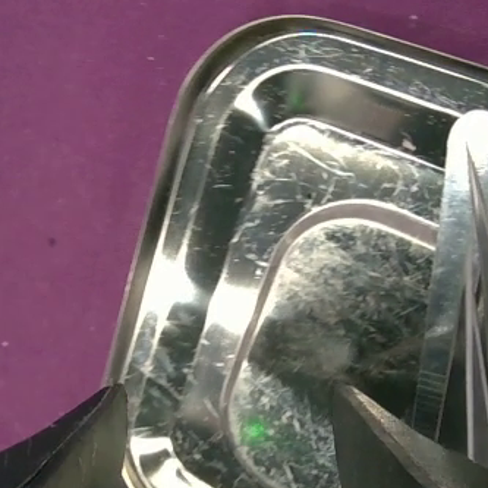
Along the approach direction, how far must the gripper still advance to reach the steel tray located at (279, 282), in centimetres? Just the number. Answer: 2.8
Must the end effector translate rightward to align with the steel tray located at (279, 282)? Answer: yes
